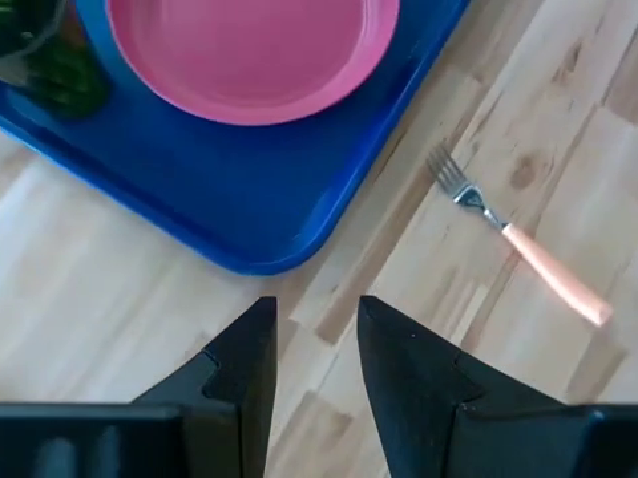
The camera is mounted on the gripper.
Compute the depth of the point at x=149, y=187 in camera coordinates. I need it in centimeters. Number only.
36.7
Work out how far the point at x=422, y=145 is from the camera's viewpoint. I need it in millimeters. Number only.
402
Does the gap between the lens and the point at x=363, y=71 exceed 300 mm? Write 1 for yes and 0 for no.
1
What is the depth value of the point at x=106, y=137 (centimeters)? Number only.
37.1
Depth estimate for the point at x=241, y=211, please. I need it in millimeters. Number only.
372
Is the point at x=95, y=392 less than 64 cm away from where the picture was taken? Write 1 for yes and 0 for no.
1
